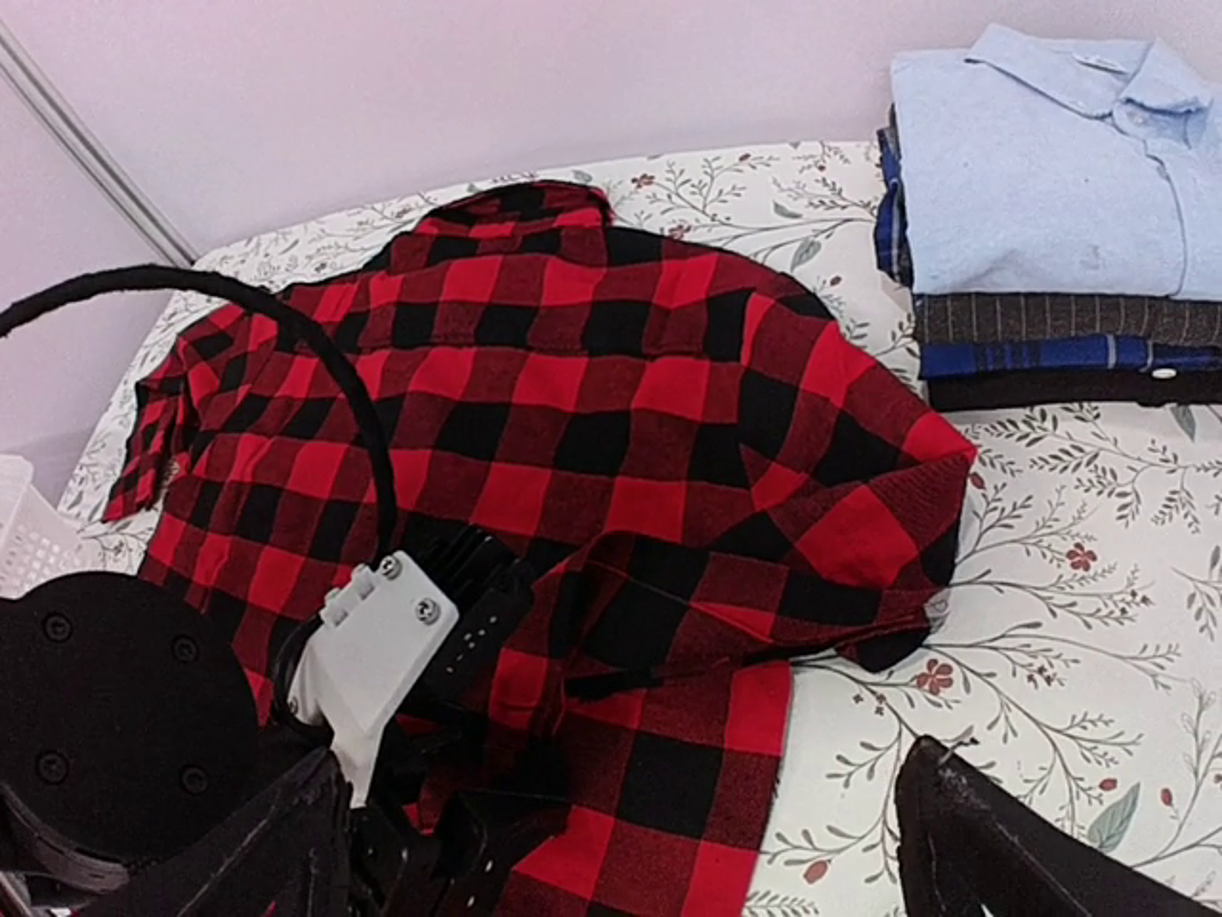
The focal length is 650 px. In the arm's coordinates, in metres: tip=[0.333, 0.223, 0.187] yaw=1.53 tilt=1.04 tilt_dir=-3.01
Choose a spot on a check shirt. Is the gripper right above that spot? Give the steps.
Check shirt: at (728, 495)
Going straight down, the gripper lands at: (749, 807)
Gap right in the picture: about 0.003 m
Gap up in the picture: about 0.141 m
Picture right, in the arm's axes = (cos(yaw), sin(yaw)) = (cos(1.53), sin(1.53)) = (0.041, 0.999)
Picture up, in the arm's axes = (-sin(yaw), cos(yaw)) = (-0.999, 0.041)
Move = gap right * picture right + gap up * picture up = 0.003 * (0.041, 0.999) + 0.141 * (-0.999, 0.041) = (-0.141, 0.009) m
Target = tip + move = (0.333, 0.223) + (-0.141, 0.009) = (0.192, 0.232) m
Distance to move = sqrt((-0.141)^2 + 0.009^2) = 0.141 m
Lined up (within 0.02 m)? 0.141 >= 0.02, so no
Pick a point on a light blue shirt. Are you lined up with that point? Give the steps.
Light blue shirt: at (1062, 161)
Going straight down, the gripper lands at: (749, 807)
Gap right in the picture: about 0.187 m
Gap up in the picture: about 0.217 m
Picture right, in the arm's axes = (cos(yaw), sin(yaw)) = (cos(1.53), sin(1.53)) = (0.041, 0.999)
Picture up, in the arm's axes = (-sin(yaw), cos(yaw)) = (-0.999, 0.041)
Move = gap right * picture right + gap up * picture up = 0.187 * (0.041, 0.999) + 0.217 * (-0.999, 0.041) = (-0.209, 0.196) m
Target = tip + move = (0.333, 0.223) + (-0.209, 0.196) = (0.124, 0.419) m
Distance to move = sqrt((-0.209)^2 + 0.196^2) = 0.287 m
Lined up (within 0.02 m)? 0.287 >= 0.02, so no
